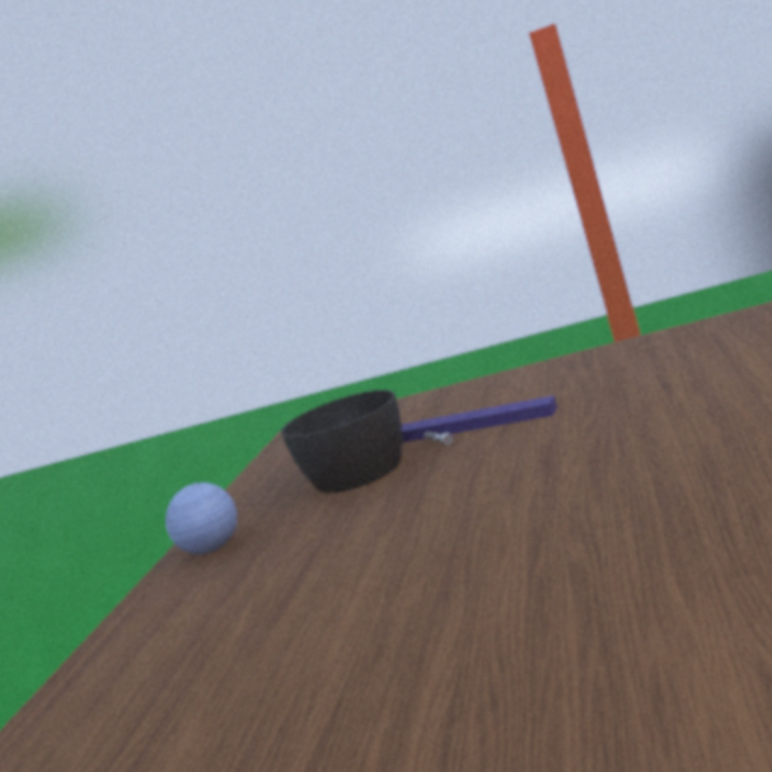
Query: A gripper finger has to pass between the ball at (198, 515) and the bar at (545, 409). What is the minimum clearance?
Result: Roughly 6.4 in
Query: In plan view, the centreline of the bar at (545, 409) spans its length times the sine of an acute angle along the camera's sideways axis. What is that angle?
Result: Roughly 63°
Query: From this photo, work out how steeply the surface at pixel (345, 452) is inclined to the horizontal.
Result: Roughly 80°
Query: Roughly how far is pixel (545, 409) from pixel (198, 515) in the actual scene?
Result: Roughly 12.3 in
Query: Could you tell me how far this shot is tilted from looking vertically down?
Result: Roughly 78°
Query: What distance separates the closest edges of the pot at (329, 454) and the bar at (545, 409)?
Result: Roughly 0.7 in
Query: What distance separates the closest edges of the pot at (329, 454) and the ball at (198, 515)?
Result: Roughly 2.7 in
